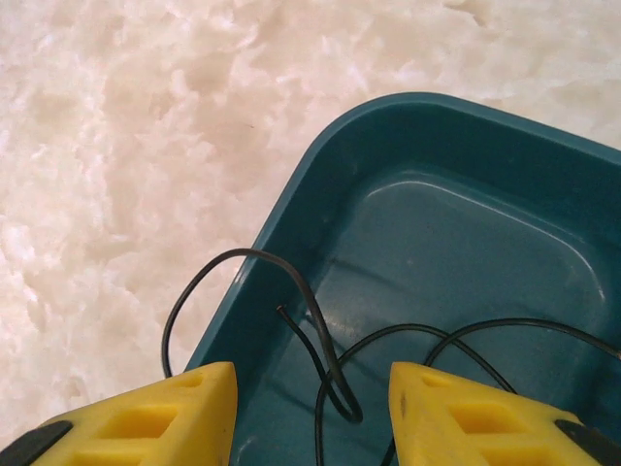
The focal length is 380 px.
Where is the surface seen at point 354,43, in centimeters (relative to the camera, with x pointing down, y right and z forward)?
(-12.7, 2.9, 24.8)

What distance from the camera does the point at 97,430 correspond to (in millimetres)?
61

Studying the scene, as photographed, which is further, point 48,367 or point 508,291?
point 48,367

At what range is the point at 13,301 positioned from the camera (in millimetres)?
290

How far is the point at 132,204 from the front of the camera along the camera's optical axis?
27.4cm

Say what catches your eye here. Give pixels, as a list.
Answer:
- separate black cable [317, 321]

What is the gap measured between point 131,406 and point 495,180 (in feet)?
0.594

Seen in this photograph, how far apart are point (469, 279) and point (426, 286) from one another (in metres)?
0.022

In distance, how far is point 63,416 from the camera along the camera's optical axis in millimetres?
66

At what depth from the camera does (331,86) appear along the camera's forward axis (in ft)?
0.809

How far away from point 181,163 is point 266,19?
4.69 inches

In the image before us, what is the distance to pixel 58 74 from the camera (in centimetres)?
32.2

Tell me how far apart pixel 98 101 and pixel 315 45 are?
18.1 cm

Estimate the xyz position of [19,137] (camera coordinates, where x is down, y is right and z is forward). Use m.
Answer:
(-0.085, -0.248, 0.322)

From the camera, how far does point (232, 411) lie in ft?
0.291

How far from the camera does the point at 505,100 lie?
214mm

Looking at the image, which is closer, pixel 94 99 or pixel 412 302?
pixel 412 302

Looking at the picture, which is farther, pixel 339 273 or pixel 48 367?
pixel 48 367
